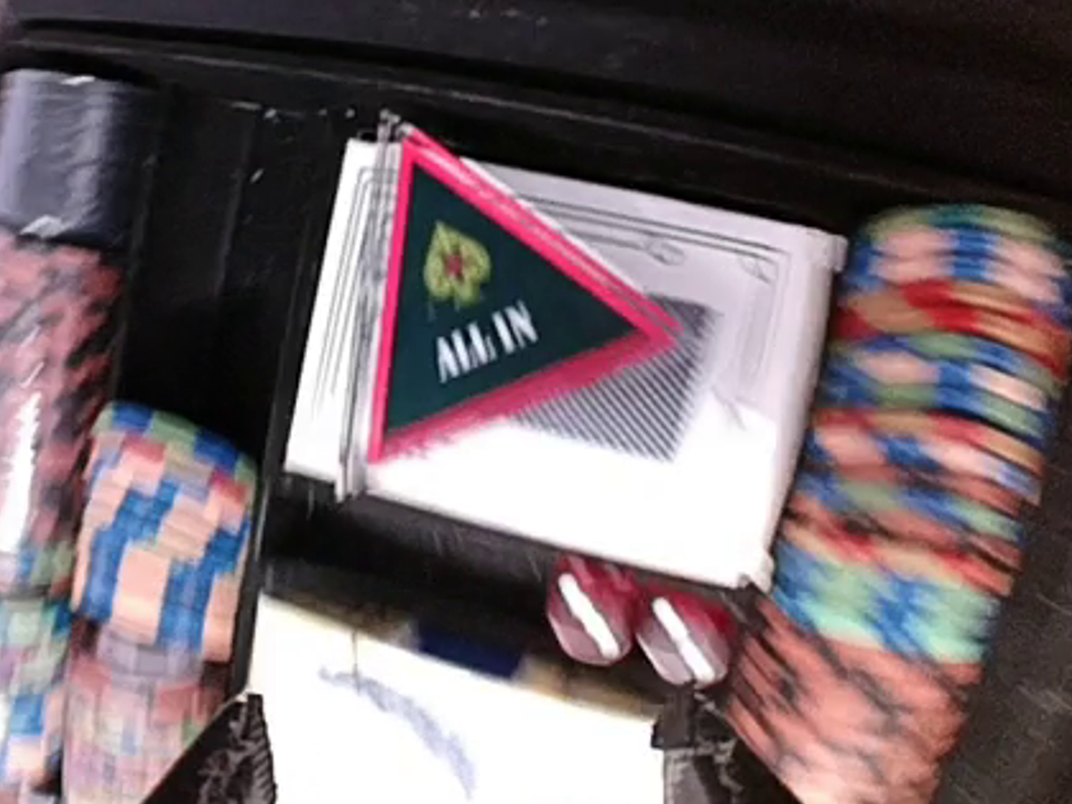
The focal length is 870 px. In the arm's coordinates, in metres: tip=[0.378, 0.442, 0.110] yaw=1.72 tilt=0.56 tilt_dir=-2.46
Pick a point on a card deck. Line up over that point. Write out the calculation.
Card deck: pixel (746, 363)
Going straight down, the gripper lands at: (577, 582)
Error right in the image ~ 0.032 m
Error up in the image ~ 0.042 m
Image right, in the arm's axes = (cos(yaw), sin(yaw)) = (cos(1.72), sin(1.72)) = (-0.149, 0.989)
Image up, in the arm's axes = (-sin(yaw), cos(yaw)) = (-0.989, -0.149)
Move = error right * image right + error up * image up = 0.032 * (-0.149, 0.989) + 0.042 * (-0.989, -0.149) = (-0.046, 0.025) m
New position = tip + move = (0.378, 0.442) + (-0.046, 0.025) = (0.332, 0.467) m
Distance to move = sqrt((-0.046)**2 + 0.025**2) = 0.052 m
Already lined up (within 0.02 m)? 0.052 >= 0.02, so no
